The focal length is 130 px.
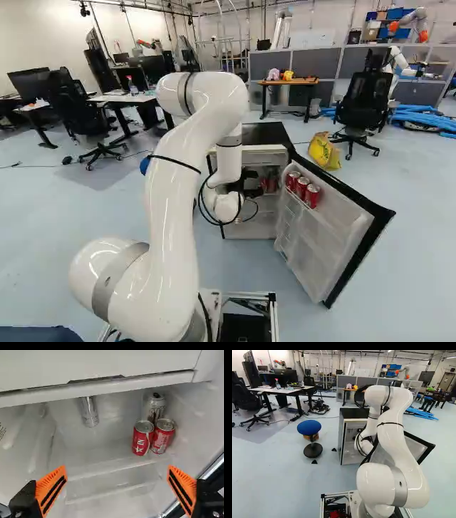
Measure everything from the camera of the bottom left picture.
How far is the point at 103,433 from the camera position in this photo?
59.9 centimetres

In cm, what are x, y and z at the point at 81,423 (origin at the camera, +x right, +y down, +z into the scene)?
(-12.5, -4.2, 54.4)

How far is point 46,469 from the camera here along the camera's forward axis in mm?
376

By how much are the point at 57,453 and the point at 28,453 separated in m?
0.185

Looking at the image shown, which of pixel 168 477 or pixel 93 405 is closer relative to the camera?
pixel 168 477

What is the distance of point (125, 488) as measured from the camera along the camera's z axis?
50.5 cm

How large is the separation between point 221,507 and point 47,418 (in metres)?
0.481

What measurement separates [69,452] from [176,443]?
17.75 inches

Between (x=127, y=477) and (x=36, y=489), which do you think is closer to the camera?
(x=36, y=489)

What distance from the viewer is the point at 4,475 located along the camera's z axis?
217 millimetres

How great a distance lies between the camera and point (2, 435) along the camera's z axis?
22.9 cm

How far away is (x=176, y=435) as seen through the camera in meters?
0.373

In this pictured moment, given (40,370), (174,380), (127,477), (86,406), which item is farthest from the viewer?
(127,477)

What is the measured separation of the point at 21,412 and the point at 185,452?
0.428 metres

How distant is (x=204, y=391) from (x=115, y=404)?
31.6 cm

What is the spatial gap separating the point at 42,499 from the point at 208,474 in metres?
0.349

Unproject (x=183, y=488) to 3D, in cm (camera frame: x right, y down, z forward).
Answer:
(7.6, 5.7, 13.0)

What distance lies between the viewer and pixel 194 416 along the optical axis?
0.298m

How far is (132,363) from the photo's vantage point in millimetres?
188

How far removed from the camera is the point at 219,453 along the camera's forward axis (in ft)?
0.840

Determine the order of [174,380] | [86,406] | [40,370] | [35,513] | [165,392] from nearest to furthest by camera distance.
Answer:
[35,513], [40,370], [174,380], [165,392], [86,406]

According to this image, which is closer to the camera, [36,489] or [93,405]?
[36,489]

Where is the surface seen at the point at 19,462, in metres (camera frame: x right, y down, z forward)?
(-0.188, 0.058, 0.263)
